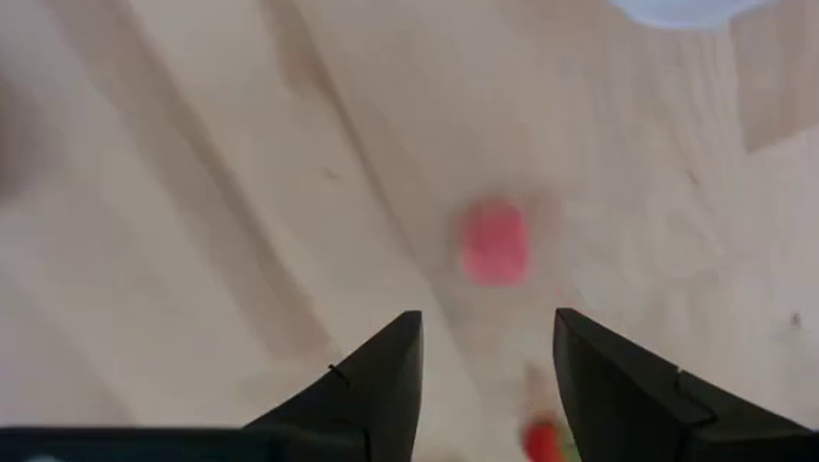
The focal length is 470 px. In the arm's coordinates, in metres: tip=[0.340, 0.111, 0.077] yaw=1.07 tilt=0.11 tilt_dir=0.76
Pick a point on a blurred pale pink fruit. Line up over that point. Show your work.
Blurred pale pink fruit: at (494, 241)
Going straight down, the gripper lands at: (445, 214)
Error right in the image ≈ 0.020 m
Error up in the image ≈ -0.013 m
Image right, in the arm's axes = (cos(yaw), sin(yaw)) = (cos(1.07), sin(1.07)) = (0.480, 0.877)
Image up, in the arm's axes = (-sin(yaw), cos(yaw)) = (-0.877, 0.480)
Move = error right × image right + error up × image up = 0.020 × (0.480, 0.877) + (-0.013) × (-0.877, 0.480) = (0.021, 0.011) m
Target = tip + move = (0.340, 0.111) + (0.021, 0.011) = (0.361, 0.122) m
Distance to move = √(0.021² + 0.011²) = 0.024 m
Lined up to begin with (within 0.02 m)? 0.024 ≥ 0.02, so no
